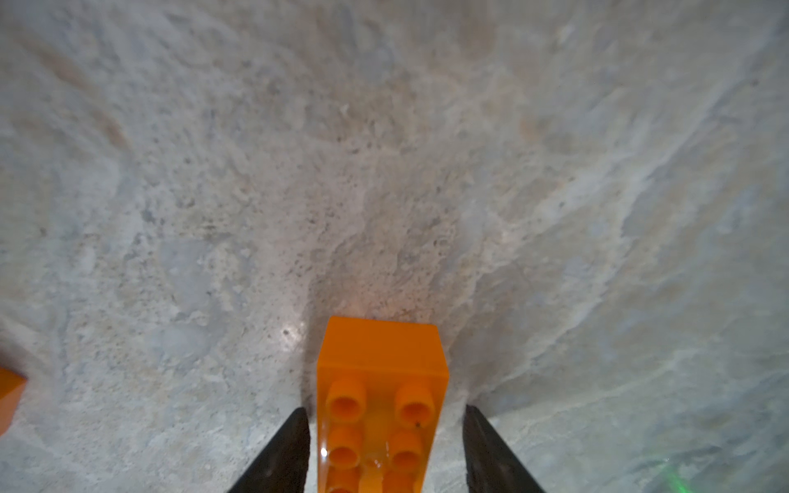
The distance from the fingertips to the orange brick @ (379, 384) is 3.4 cm.
